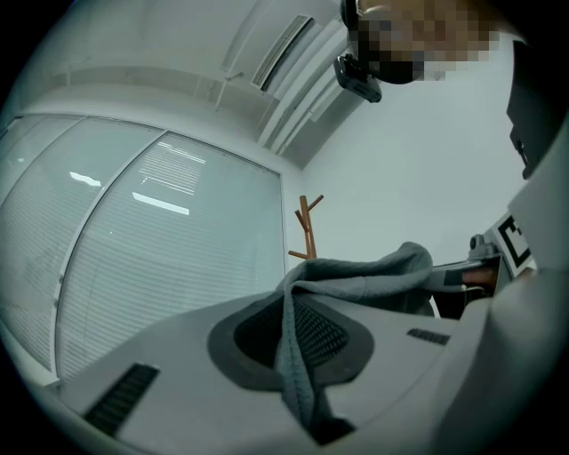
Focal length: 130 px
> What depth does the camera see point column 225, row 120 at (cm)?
Close to 120.7 cm.
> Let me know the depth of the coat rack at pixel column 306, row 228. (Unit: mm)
Depth: 490 mm.
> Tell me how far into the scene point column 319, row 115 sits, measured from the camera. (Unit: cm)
About 113.9 cm from the camera.
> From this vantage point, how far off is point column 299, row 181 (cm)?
Looks like 135.2 cm.
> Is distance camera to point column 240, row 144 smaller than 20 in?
no
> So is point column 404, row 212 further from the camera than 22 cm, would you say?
yes
